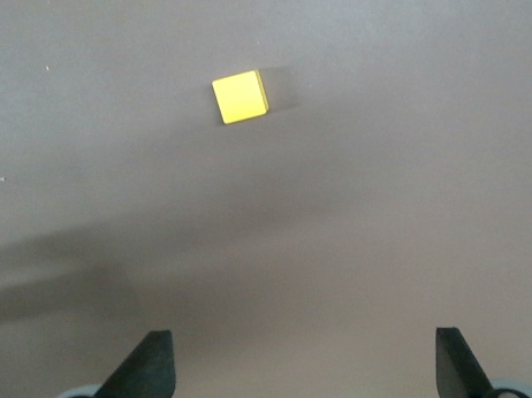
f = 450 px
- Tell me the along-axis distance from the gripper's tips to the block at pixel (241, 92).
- About 14.3 inches.
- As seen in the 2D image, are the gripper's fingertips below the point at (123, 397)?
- No.
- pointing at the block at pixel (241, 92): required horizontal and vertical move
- 3.6 inches to the left, 4.4 inches up.
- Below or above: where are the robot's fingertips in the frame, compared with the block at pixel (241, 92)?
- Below.
